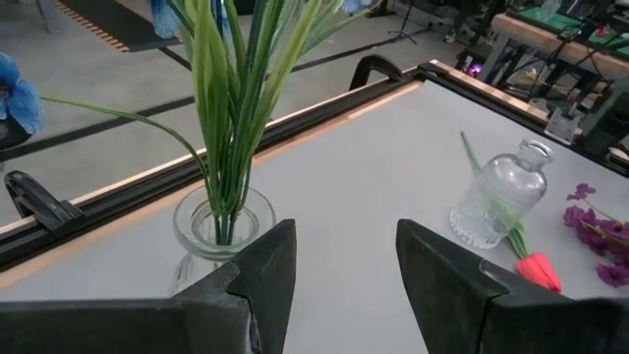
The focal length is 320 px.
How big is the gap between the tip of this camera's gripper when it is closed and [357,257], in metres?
0.235

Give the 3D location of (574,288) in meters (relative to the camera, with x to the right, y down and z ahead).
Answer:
(0.296, 0.125, 0.363)

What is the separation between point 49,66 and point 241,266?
106.88 inches

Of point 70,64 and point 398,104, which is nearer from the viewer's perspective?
point 398,104

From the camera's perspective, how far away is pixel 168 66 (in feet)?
7.692

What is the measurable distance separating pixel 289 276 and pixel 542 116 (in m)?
0.811

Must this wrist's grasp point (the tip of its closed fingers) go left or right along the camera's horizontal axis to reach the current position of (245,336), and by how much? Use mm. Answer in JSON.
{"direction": "left", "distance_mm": 23}

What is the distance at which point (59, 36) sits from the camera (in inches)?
91.49

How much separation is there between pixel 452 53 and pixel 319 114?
3898 mm

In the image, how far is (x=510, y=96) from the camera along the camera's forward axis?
2.489 feet

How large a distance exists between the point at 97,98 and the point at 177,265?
208.3 centimetres

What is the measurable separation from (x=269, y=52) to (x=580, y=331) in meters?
0.115

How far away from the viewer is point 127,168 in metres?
1.522

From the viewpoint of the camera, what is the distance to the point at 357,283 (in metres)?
0.312

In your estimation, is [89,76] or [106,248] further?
[89,76]

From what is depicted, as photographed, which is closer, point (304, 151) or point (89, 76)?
point (304, 151)

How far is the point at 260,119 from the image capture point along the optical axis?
133 mm

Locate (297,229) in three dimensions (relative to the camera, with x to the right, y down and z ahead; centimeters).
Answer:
(-2.2, 5.3, 34.4)

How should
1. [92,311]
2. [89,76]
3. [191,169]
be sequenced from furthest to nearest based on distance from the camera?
[89,76] > [191,169] > [92,311]

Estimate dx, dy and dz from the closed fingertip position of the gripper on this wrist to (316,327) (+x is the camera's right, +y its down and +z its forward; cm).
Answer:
(-1.1, 10.8, 16.3)

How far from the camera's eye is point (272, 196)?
1.224ft

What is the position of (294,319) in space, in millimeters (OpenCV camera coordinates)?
(-20, 120, 274)

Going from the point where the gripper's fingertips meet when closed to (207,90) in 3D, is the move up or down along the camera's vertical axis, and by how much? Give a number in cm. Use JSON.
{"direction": "up", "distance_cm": 5.3}

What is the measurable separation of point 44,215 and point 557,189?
661 mm

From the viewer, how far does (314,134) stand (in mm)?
481

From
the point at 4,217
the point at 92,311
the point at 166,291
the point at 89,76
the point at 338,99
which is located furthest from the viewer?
the point at 89,76

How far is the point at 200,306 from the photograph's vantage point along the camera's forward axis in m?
0.040
